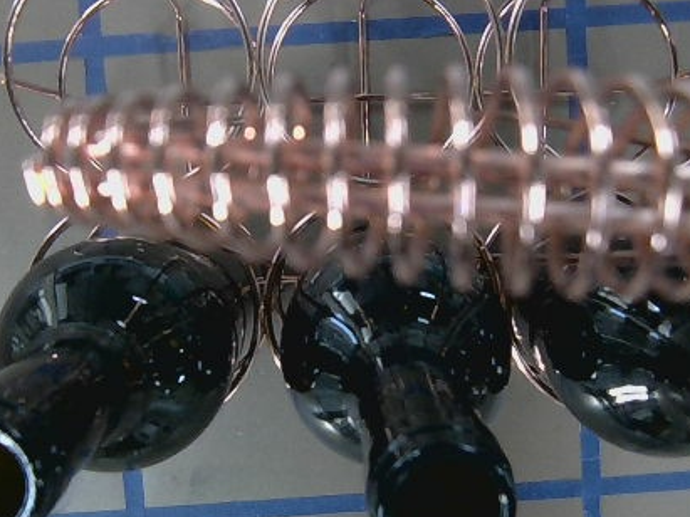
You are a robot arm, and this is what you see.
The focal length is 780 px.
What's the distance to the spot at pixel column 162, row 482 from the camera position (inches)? Approximately 15.7 inches.
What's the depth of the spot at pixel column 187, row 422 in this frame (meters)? Somewhere near 0.225 meters.
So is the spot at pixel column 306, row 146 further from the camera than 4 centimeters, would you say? Yes.
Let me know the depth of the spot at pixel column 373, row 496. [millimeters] Looks like 142 millimeters.
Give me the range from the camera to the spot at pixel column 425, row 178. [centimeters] 8.0 centimeters.
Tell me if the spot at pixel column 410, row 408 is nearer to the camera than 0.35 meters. Yes.
